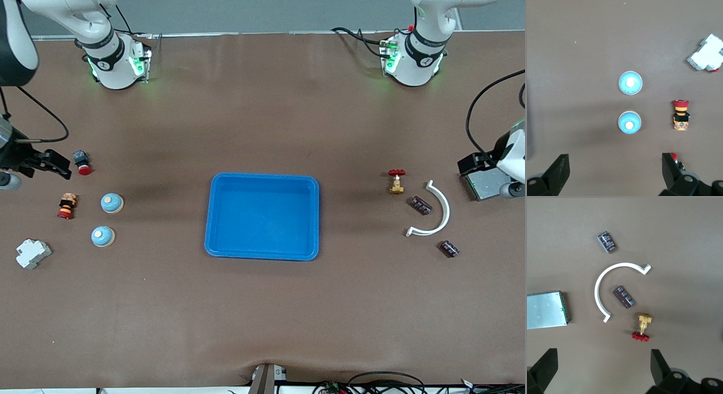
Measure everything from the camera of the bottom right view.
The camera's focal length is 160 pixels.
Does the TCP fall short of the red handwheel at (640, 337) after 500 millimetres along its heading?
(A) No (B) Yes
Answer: (A)
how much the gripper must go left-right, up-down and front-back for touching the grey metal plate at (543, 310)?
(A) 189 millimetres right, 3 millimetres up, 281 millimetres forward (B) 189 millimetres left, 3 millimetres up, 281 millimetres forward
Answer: (B)
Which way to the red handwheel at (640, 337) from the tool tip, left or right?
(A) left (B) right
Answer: (B)
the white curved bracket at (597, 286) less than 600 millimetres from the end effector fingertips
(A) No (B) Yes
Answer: (B)
